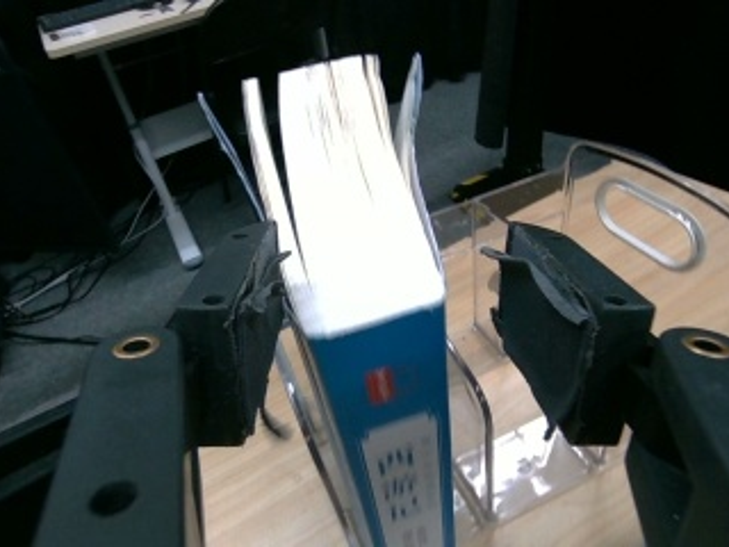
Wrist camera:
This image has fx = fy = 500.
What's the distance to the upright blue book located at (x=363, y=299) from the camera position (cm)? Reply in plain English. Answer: The upright blue book located at (x=363, y=299) sits 11.0 centimetres from the camera.
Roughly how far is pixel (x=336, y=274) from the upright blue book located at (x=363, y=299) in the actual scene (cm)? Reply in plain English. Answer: In the real scene, pixel (x=336, y=274) and the upright blue book located at (x=363, y=299) are separated by 1.0 centimetres, point to point.
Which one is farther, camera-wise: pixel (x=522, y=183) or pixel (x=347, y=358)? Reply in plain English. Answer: Between pixel (x=347, y=358) and pixel (x=522, y=183), the one that lies farther from the camera is pixel (x=522, y=183).
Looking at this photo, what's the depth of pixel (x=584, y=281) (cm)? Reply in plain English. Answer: Judging by eye, pixel (x=584, y=281) is 8.6 centimetres from the camera.
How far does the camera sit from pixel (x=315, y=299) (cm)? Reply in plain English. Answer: The z-distance from the camera to pixel (x=315, y=299) is 10.0 centimetres.
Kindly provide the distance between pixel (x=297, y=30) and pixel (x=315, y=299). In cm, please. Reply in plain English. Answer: The 3D distance between pixel (x=297, y=30) and pixel (x=315, y=299) comes to 159.2 centimetres.
